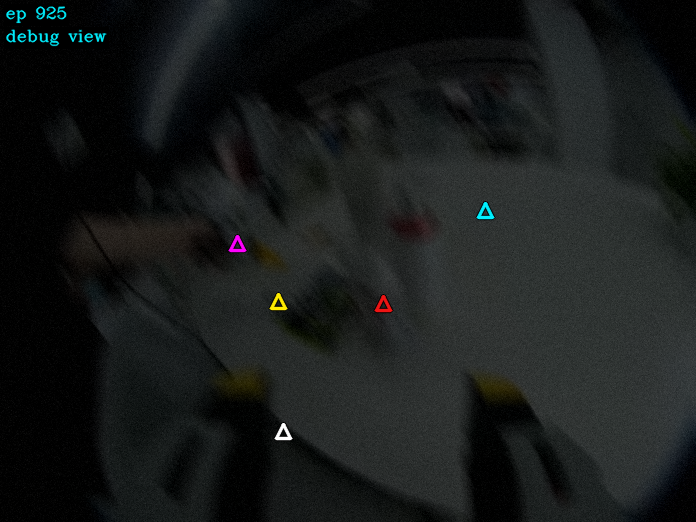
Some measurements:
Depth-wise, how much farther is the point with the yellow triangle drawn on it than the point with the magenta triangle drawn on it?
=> 2.4 in
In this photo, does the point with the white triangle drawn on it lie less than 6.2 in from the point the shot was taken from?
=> no
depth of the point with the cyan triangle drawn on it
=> 17.8 in
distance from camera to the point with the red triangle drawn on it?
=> 8.0 in
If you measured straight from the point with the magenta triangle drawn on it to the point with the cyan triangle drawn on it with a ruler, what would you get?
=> 19.7 in
